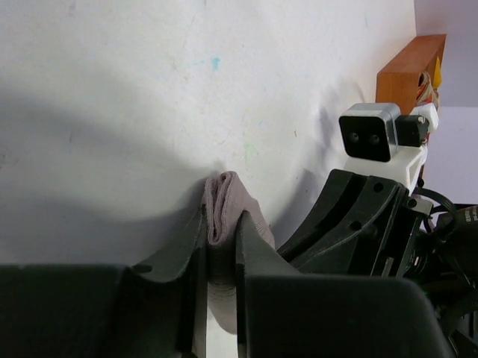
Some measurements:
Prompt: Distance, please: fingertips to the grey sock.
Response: 1.2 cm in a straight line.

